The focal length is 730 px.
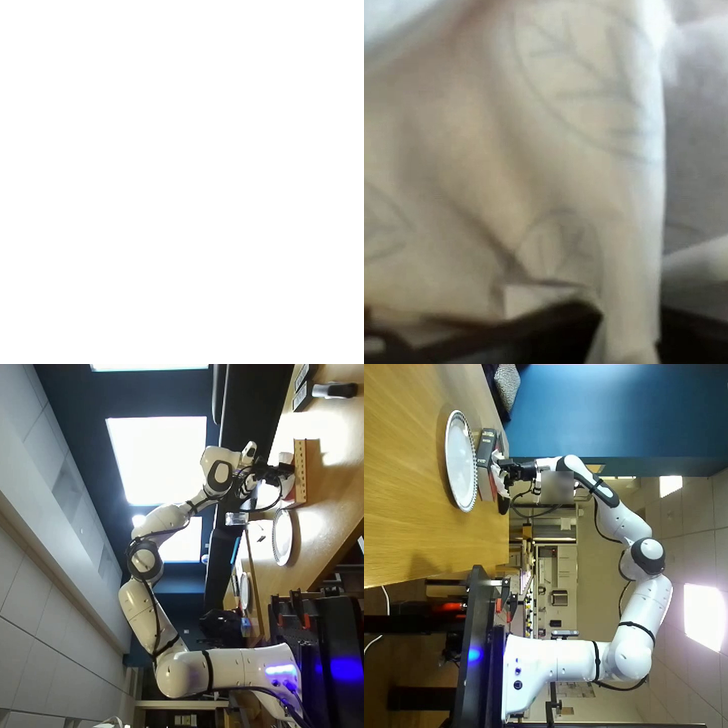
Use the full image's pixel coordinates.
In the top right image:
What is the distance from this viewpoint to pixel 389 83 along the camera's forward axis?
0.476 ft

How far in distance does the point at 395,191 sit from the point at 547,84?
3.7cm

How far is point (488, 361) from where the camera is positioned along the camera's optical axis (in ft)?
0.39

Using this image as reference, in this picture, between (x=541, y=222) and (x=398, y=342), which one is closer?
(x=398, y=342)

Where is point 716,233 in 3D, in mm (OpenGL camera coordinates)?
(34, -11, -156)

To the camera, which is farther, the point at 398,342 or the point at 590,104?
the point at 590,104

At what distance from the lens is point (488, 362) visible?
0.395 feet

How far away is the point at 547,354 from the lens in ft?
0.43

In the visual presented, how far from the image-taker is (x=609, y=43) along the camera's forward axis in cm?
14.0

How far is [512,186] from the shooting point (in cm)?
14.6

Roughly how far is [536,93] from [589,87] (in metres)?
0.01

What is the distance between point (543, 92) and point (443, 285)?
0.04 metres

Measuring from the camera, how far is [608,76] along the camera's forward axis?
0.14 m

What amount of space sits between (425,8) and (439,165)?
0.102 feet

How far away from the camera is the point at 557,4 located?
0.14m

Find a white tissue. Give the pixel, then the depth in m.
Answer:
(573, 81), 0.141 m

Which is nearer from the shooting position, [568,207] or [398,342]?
[398,342]

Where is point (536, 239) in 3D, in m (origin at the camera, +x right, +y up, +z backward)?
(-0.002, -0.011, -0.145)
